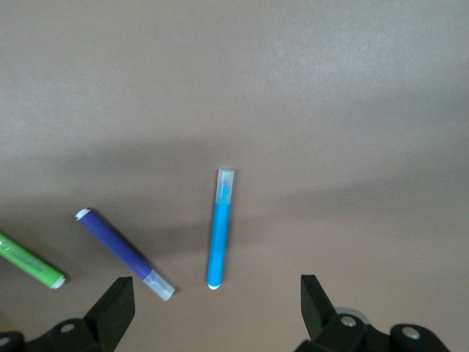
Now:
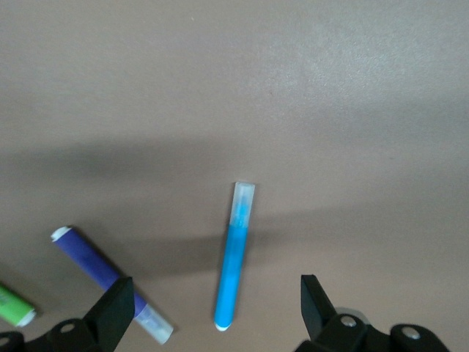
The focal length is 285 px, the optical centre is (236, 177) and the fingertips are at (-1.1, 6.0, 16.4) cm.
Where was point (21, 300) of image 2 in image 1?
[53, 268]
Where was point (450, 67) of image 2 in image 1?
[386, 71]
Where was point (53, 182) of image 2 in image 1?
[75, 173]
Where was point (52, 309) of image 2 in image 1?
[78, 276]
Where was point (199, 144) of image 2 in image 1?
[188, 139]
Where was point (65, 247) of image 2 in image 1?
[87, 225]
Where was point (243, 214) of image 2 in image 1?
[226, 194]
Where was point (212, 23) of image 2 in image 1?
[194, 44]
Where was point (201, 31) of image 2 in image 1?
[186, 50]
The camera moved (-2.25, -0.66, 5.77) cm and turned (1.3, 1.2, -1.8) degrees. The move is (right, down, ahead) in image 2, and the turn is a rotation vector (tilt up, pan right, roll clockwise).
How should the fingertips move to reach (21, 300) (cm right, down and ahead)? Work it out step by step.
Match in image 1: (53, 268)
Lens distortion: small
Without the rotation = (53, 268) rotated by (-1.3, -1.2, 1.8) degrees = (40, 270)
Parallax in y = 270 - 300 = -30 px
Pixels from centre = 270 - 177 = 93 px
Depth = (focal length × move down - pixels from centre × move ahead) / parallax = (285 × (-0.66) - 93 × 5.77) / (-30) = (-188.1 - 536.61) / (-30) = -724.71 / (-30) = 24.2 cm
Right of the camera ≈ -18.5 cm
Down from the camera ≈ 10.6 cm
From the fingertips = (right, down, depth) - fingertips = (-18.5, 10.6, 24.2) - (-1.1, 6.0, 16.4) = (-17.4, 4.6, 7.8) cm
Is that point where the fingertips would close? no
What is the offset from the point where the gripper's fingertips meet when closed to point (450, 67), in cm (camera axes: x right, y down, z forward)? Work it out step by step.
Match in image 1: (386, 71)
Lens distortion: small
Without the rotation = (386, 71) rotated by (-1.3, -1.2, 1.8) degrees = (380, 84)
Parallax in x = 380 - 450 = -70 px
Pixels from centre = 380 - 236 = 144 px
Depth = (focal length × move right - pixels from centre × move ahead) / parallax = (285 × (-2.25) - 144 × 5.77) / (-70) = (-641.25 - 830.88) / (-70) = -1472.13 / (-70) = 21.0 cm
Right of the camera ≈ 16.0 cm
Down from the camera ≈ -8.2 cm
From the fingertips = (right, down, depth) - fingertips = (16.0, -8.2, 21.0) - (-1.1, 6.0, 16.4) = (17.1, -14.2, 4.6) cm
Is that point where the fingertips would close? no
